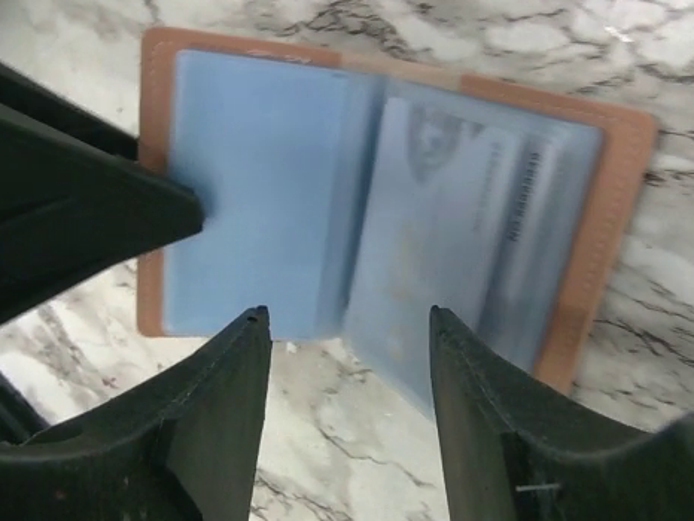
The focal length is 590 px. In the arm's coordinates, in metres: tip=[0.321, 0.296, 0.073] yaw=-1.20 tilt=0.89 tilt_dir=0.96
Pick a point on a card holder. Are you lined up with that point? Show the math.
Card holder: pixel (553, 240)
Spot straight below the gripper: (425, 289)
Error right in the picture ≈ 0.039 m
Error up in the picture ≈ 0.018 m
Picture right, in the arm's axes = (cos(yaw), sin(yaw)) = (cos(-1.20), sin(-1.20)) = (0.362, -0.932)
Picture up, in the arm's axes = (-sin(yaw), cos(yaw)) = (0.932, 0.362)
Move = error right × picture right + error up × picture up = 0.039 × (0.362, -0.932) + 0.018 × (0.932, 0.362) = (0.031, -0.030) m
Goal = tip + move = (0.321, 0.296) + (0.031, -0.030) = (0.352, 0.266) m
Length of the move = √(0.031² + (-0.030)²) = 0.043 m
Lined up (within 0.02 m)? 0.043 ≥ 0.02, so no
